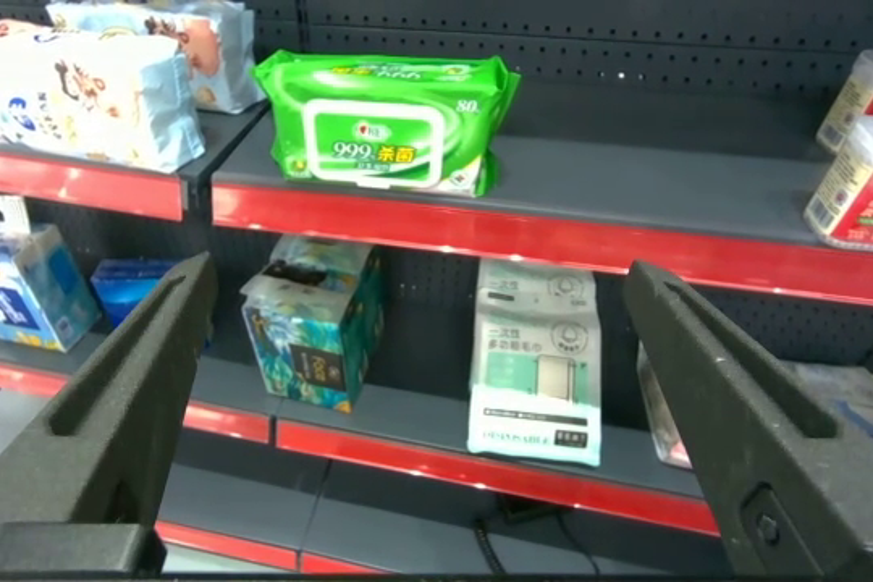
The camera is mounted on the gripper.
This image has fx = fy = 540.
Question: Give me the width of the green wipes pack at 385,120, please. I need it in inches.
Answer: I'd say 4.2 inches.

